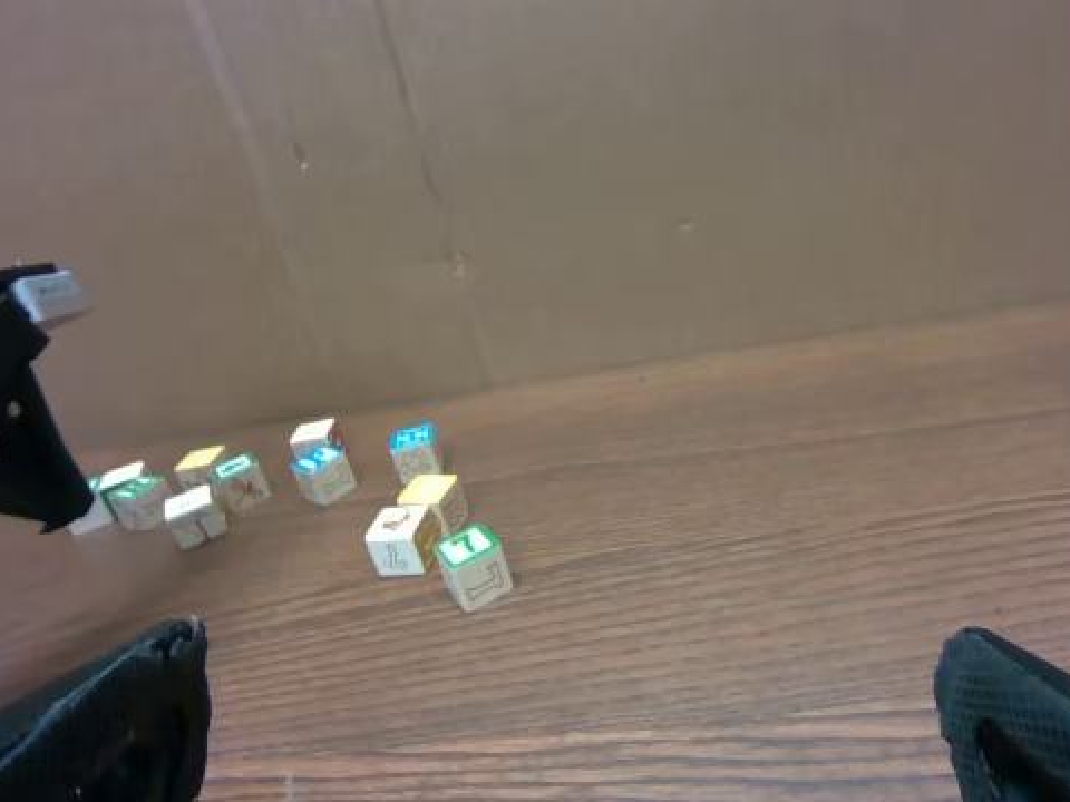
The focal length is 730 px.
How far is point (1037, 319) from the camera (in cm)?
55.8
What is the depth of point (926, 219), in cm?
56.5
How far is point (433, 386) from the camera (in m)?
0.66
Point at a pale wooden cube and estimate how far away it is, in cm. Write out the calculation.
Position in the image: (404, 533)
Edges: (403, 506), (403, 575)
Size in the image = 575 - 506 = 69 px
True size ~ 4.0 cm
Distance = focal length * true size / size in the image = 730 * 4.0 / 69 = 42.3 cm
